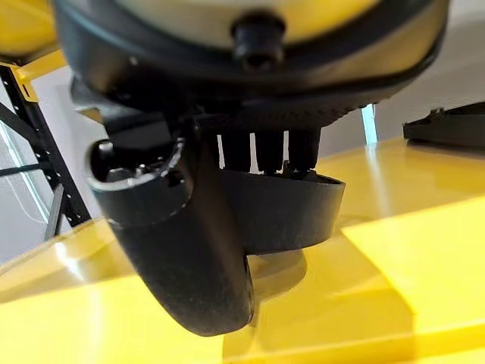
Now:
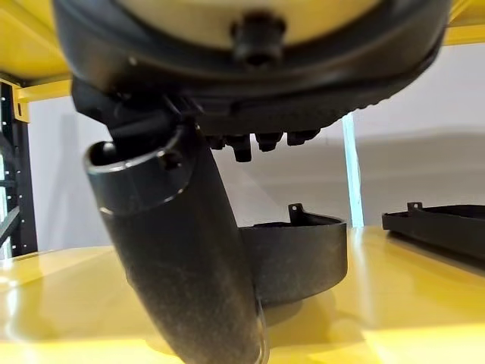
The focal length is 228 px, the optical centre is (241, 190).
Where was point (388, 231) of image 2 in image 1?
[408, 140]
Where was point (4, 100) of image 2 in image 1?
[7, 84]
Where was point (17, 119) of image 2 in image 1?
[28, 101]
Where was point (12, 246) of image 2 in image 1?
[68, 219]
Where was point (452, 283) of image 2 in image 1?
[474, 172]
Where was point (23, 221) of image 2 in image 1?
[69, 196]
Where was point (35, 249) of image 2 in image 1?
[89, 217]
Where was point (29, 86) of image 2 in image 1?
[26, 63]
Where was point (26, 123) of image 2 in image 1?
[36, 103]
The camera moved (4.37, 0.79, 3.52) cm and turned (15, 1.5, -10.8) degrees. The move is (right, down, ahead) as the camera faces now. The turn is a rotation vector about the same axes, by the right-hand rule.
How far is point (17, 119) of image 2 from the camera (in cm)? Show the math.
Same point in image 1: (28, 101)
Lens distortion: small
Without the rotation = (28, 101) rotated by (-15, -1.5, 10.8) degrees = (49, 128)
Parallax in x = 49 - 17 = 32 px
Pixels from centre = 49 - 241 = -192 px
Depth = (focal length × move right - pixels from centre × move ahead) / parallax = (228 × 4.37 - (-192) × 3.52) / 32 = (996.36 - (-675.84)) / 32 = 1672.2 / 32 = 52.3 cm
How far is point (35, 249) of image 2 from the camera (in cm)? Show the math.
Same point in image 1: (89, 217)
Lens distortion: small
Without the rotation = (89, 217) rotated by (-15, -1.5, 10.8) degrees = (64, 249)
Parallax in x = 64 - 35 = 29 px
Pixels from centre = 64 - 241 = -177 px
Depth = (focal length × move right - pixels from centre × move ahead) / parallax = (228 × 4.37 - (-177) × 3.52) / 29 = (996.36 - (-623.04)) / 29 = 1619.4 / 29 = 55.8 cm
